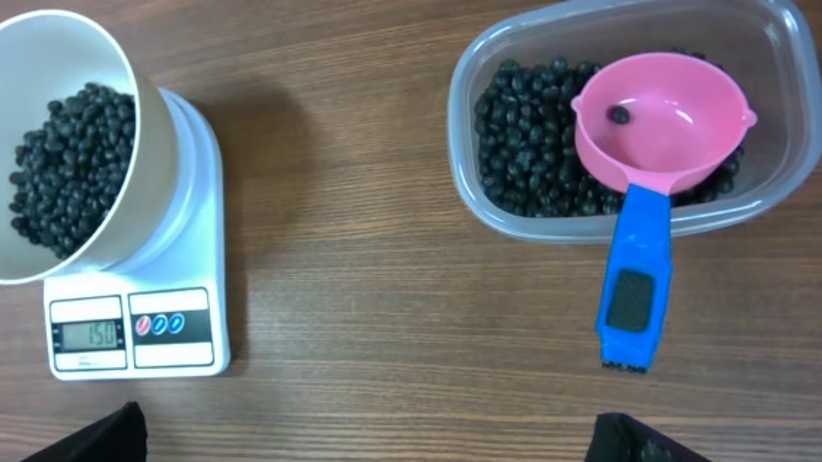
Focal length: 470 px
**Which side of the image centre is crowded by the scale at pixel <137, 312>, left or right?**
Left.

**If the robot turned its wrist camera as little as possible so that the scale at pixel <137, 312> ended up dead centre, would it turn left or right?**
Left.

